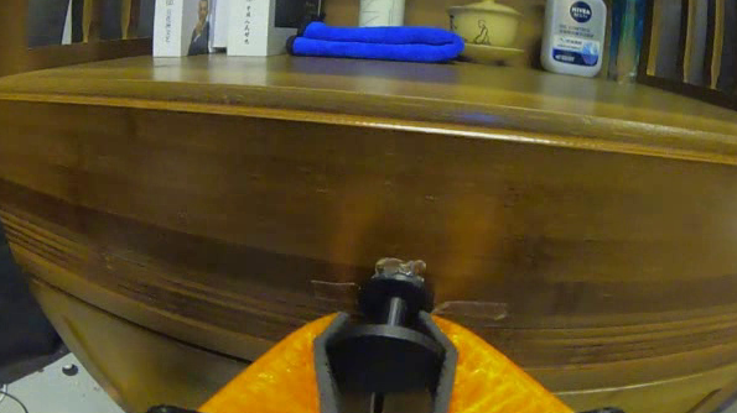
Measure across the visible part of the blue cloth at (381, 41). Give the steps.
Real span ≈ 13.4 cm
Opposite edges: (295, 37), (462, 46)
Span in pixels = √((462 − 295)² + (46 − 37)²) = 167 px
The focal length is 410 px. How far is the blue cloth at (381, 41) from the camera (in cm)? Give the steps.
Distance from the camera = focal length × real span ÷ span in pixels = 410 × 13.4 ÷ 167 = 32.9 cm
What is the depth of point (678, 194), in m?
0.118
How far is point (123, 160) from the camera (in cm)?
14.5
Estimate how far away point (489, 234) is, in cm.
13.2
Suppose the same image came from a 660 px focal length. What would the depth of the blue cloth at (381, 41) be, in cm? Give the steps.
Distance from the camera = focal length × real span ÷ span in pixels = 660 × 13.4 ÷ 167 = 53.0 cm
